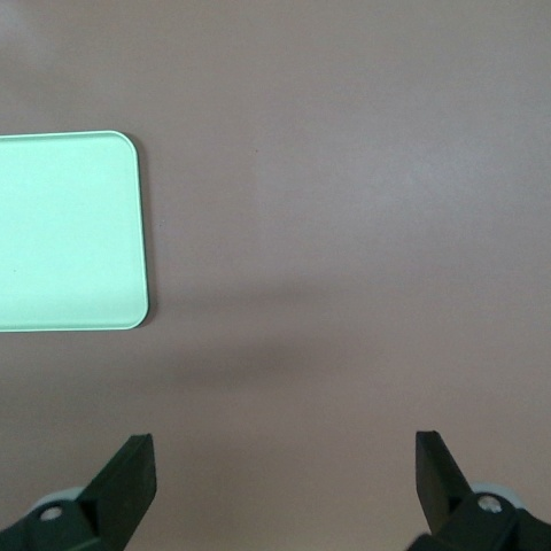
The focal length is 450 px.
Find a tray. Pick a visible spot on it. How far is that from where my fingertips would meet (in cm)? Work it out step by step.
Where the fingertips would meet: pixel (285, 439), depth ≈ 16.4 cm
Tray: pixel (45, 240), depth ≈ 60.6 cm
Ahead = object depth - fingertip depth = 60.6 - 16.4 = 44.2 cm
Right of the fingertips ≈ -36.0 cm
Down from the fingertips ≈ -11.0 cm
Straight-line distance = √(ahead² + right² + down²) = √(44.2² + (-36.0)² + (-11.0)²) = 58.1 cm
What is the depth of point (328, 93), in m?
0.567
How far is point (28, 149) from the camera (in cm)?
59.3
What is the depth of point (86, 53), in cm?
57.8
